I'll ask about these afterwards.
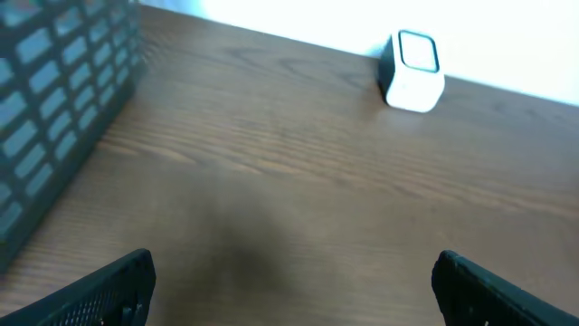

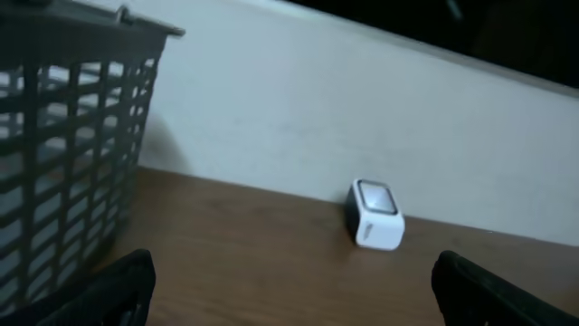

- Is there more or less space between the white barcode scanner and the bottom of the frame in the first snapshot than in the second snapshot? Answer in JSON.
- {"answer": "more"}
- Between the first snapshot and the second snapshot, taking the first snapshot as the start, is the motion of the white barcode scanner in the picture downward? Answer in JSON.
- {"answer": "yes"}
